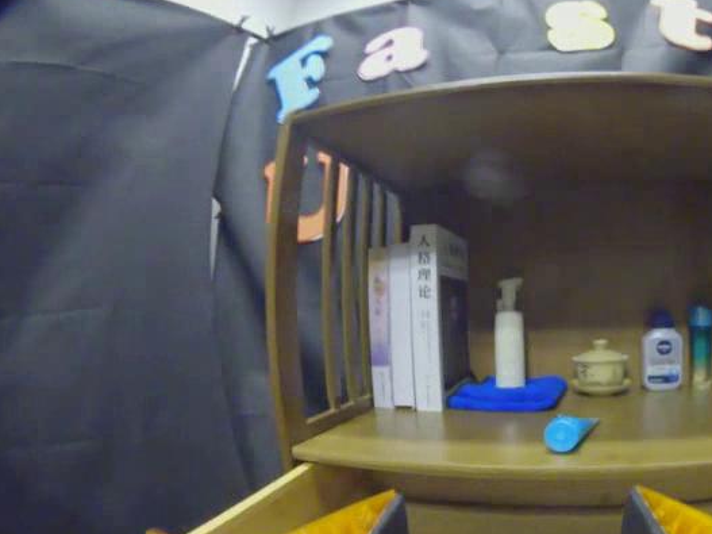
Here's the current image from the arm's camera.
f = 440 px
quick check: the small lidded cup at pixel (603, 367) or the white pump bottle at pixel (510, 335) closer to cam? small lidded cup
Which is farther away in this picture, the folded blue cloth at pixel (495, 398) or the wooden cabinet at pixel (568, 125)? folded blue cloth
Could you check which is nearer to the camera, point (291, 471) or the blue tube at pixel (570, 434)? blue tube at pixel (570, 434)
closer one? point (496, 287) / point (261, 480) point (496, 287)
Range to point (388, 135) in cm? 49.3
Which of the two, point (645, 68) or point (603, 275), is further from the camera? point (645, 68)
